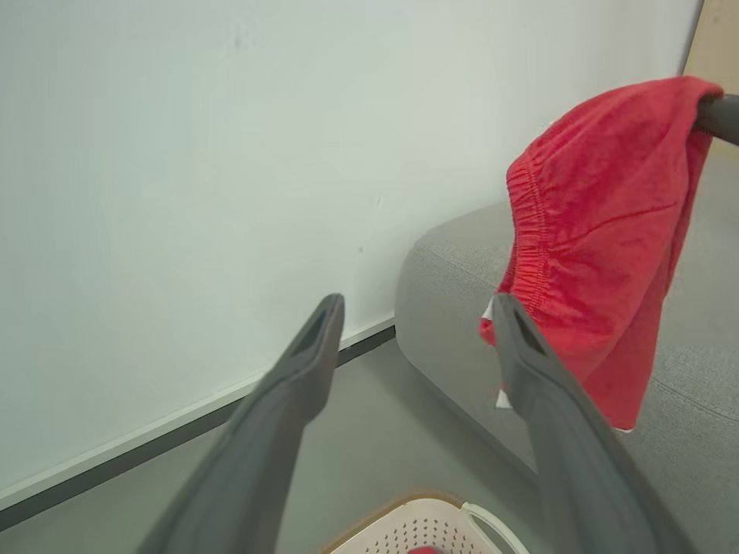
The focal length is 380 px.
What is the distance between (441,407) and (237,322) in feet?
1.33

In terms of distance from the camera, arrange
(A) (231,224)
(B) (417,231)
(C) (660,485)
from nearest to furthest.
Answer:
(C) (660,485) < (A) (231,224) < (B) (417,231)

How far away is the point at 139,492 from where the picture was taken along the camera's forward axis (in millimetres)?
594

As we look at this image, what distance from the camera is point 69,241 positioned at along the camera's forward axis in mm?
488

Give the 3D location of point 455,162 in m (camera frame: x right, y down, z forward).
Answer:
(0.184, -0.242, 0.783)

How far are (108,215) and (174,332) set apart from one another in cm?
19.4

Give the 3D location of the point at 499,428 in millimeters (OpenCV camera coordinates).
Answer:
(178, 207, 482)

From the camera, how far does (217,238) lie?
582mm

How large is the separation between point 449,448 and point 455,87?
66.9 cm

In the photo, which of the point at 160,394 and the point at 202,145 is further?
the point at 160,394

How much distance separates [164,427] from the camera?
64.1 cm

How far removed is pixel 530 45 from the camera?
0.76 metres

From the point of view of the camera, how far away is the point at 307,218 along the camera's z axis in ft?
2.13

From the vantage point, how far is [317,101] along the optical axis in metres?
0.58

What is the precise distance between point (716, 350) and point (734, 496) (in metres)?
0.14

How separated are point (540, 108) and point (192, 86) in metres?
0.74

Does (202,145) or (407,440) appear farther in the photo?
(407,440)

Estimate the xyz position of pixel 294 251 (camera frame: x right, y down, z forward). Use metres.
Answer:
(-0.124, -0.043, 0.660)

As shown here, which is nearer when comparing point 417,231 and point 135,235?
point 135,235

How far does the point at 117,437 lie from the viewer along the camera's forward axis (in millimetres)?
612

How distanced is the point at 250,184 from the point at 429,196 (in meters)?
0.36

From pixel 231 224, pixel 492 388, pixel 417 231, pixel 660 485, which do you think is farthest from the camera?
pixel 417 231

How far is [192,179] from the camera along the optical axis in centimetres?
53.5
